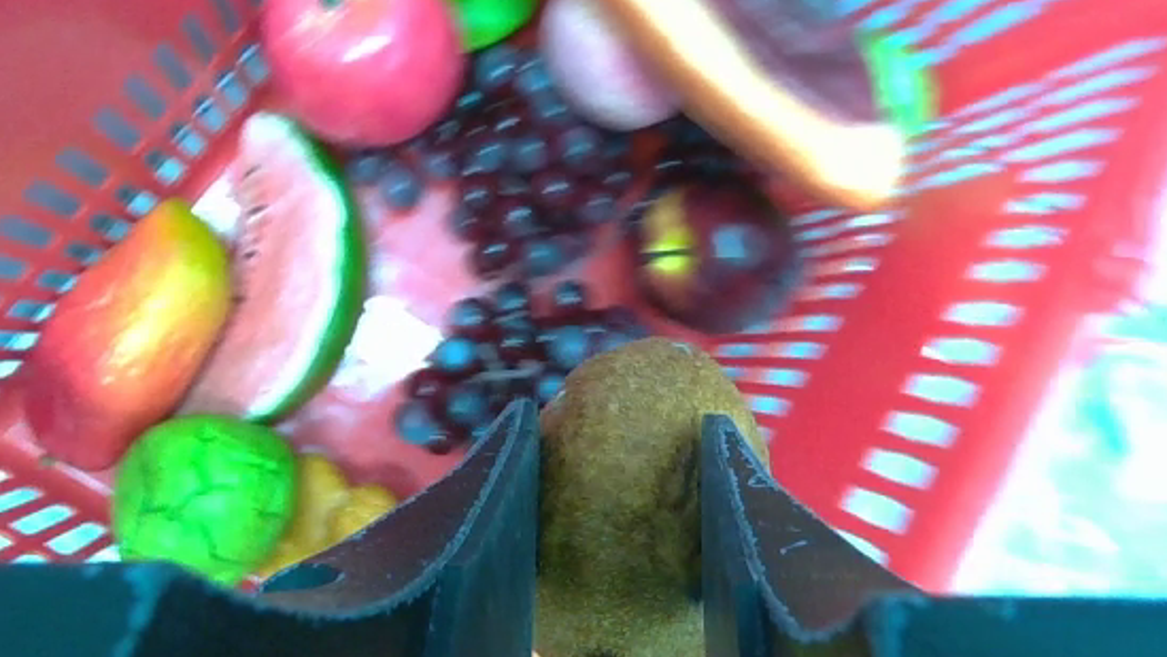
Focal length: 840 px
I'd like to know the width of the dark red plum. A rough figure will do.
0.07 metres
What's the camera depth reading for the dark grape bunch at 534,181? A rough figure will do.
0.37 metres
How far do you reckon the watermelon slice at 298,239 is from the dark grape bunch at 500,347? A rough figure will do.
0.10 metres
